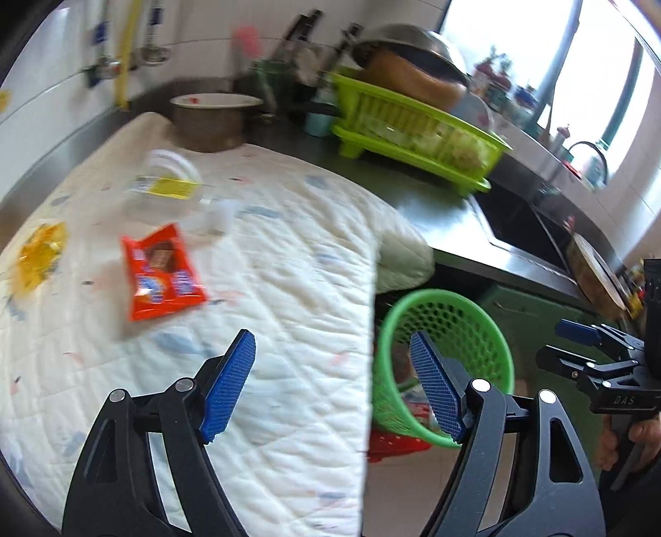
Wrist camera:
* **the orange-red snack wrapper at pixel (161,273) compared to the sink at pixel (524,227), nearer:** the orange-red snack wrapper
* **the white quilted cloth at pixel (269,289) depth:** 26.3 cm
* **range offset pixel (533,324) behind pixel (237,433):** 40.5 cm
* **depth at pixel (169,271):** 22.4 cm
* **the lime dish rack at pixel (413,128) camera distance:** 44.8 cm
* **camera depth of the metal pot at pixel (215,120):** 35.9 cm
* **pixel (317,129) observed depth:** 55.2 cm
